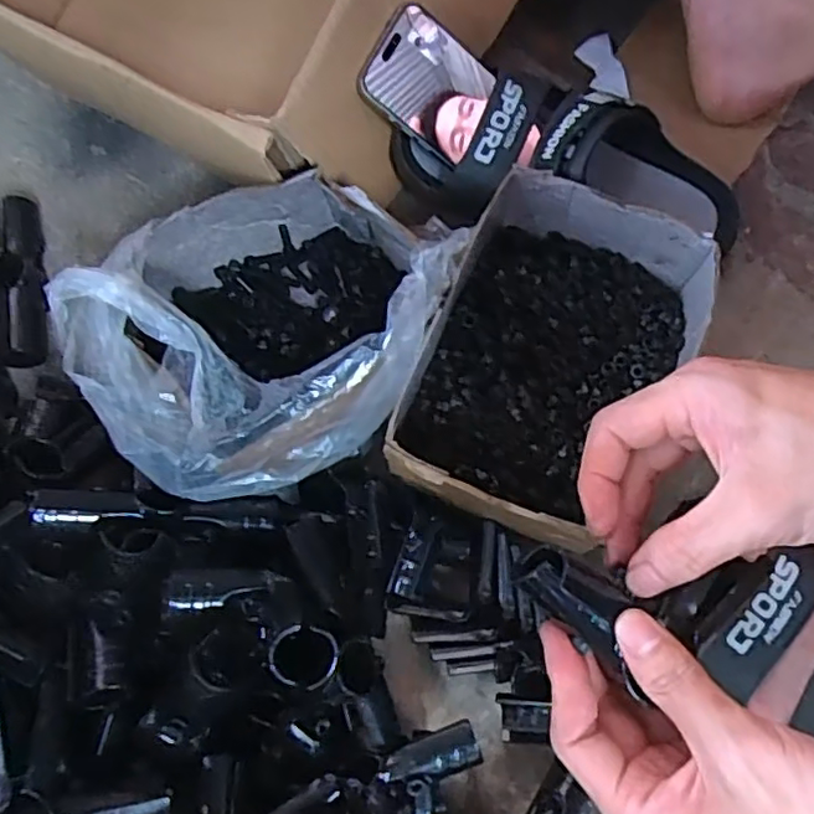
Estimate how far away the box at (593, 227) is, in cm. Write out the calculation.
Endpoints: (626, 205), (482, 517)
Real size ≈ 21.2 cm
Apparent size = √((626 - 482)² + (517 - 205)²) = 344 px
Focal length ≈ 710 px
Distance = focal length × real size / apparent size = 710 × 21.2 / 344 = 43.8 cm
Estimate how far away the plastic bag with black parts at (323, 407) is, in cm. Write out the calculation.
Endpoints: (45, 288), (446, 288)
Real size ≈ 25.8 cm
Apparent size = 446 - 45 = 401 px
Distance = focal length × real size / apparent size = 710 × 25.8 / 401 = 45.7 cm
